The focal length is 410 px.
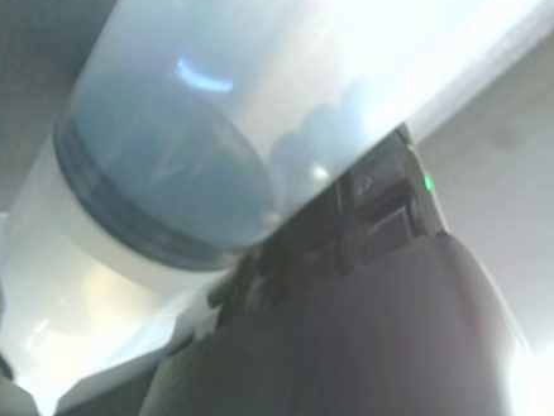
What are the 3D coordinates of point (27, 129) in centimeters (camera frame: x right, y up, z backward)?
(-8.0, 2.5, -12.9)

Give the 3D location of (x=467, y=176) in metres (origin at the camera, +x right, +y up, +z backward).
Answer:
(0.220, 0.036, -0.491)

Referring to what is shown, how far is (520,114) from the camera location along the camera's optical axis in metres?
0.446

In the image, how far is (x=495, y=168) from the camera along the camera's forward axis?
47.6 centimetres

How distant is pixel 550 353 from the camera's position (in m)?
0.504

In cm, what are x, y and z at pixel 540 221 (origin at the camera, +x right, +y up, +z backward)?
(29.2, -1.6, -47.0)

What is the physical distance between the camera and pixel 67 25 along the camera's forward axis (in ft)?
0.361

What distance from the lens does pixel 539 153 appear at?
45.0 centimetres

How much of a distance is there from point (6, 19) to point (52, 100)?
2.9 cm

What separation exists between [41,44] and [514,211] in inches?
19.65

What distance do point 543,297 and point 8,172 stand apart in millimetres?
548

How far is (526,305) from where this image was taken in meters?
0.502

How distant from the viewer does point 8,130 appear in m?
0.125

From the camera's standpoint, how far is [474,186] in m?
0.491

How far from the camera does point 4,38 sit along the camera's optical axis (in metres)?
0.103
